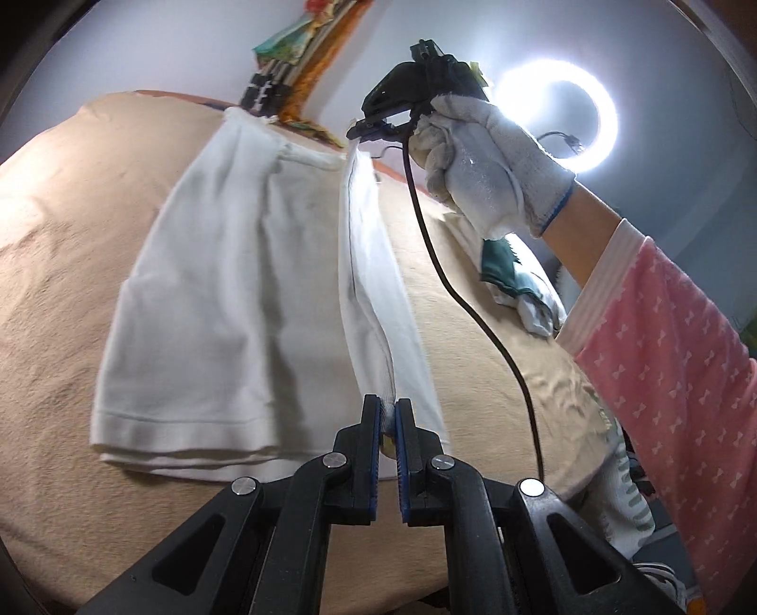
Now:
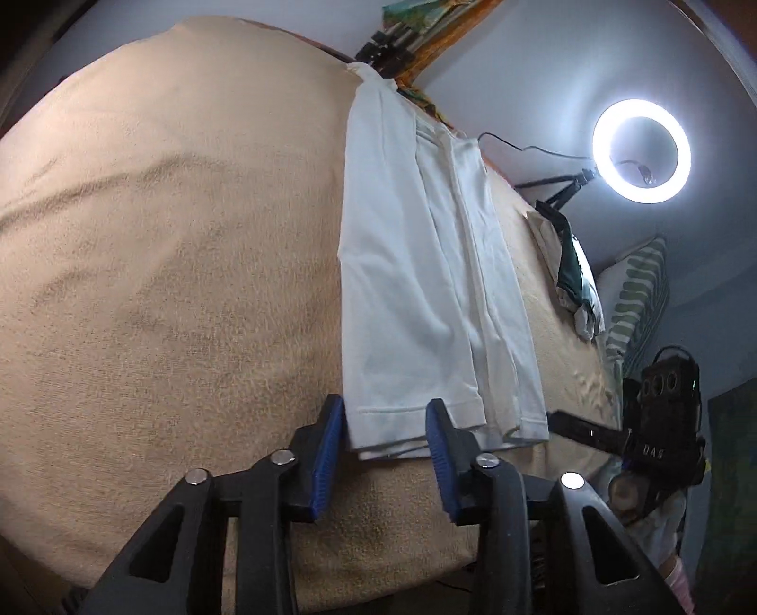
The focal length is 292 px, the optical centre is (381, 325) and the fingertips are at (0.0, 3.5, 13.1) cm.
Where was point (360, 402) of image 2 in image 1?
[98, 404]
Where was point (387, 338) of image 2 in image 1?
[153, 349]
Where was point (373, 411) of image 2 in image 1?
[105, 412]
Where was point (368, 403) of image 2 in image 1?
[102, 405]
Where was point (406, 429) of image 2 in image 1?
[155, 441]
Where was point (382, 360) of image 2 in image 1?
[136, 370]
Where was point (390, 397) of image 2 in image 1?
[137, 405]
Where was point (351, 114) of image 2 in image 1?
[199, 155]
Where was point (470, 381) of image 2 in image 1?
[258, 393]
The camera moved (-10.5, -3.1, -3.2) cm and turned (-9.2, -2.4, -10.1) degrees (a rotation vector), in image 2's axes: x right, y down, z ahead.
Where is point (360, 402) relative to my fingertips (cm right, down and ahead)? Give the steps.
Same point in image 1: (98, 404)
Lens distortion: too large to triangulate
Depth ≈ 11.9 cm
Right of the camera = (x − centre x) × depth ÷ focal length = (360 − 381) × 11.9 ÷ 292 = -0.9 cm
Down from the camera = (y − centre y) × depth ÷ focal length = (402 − 325) × 11.9 ÷ 292 = 3.1 cm
Offset = (right, down, depth) − fingertips = (-0.9, 3.1, 11.9) − (0.0, 3.5, 13.1) = (-0.9, -0.4, -1.2) cm
Between the fingers? yes
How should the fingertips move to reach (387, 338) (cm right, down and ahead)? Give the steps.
Same point in image 1: (153, 349)
Lens distortion: too large to triangulate
Depth ≈ 14.2 cm
Right of the camera = (x − centre x) × depth ÷ focal length = (387 − 381) × 14.2 ÷ 292 = 0.3 cm
Down from the camera = (y − centre y) × depth ÷ focal length = (338 − 325) × 14.2 ÷ 292 = 0.6 cm
Offset = (right, down, depth) − fingertips = (0.3, 0.6, 14.2) − (0.0, 3.5, 13.1) = (0.3, -2.9, 1.1) cm
Between the fingers? no
